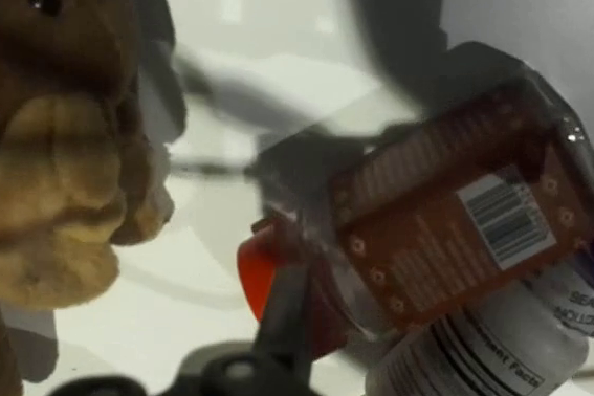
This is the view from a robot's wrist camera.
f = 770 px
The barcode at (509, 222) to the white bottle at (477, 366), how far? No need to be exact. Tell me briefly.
Close to 5 centimetres.

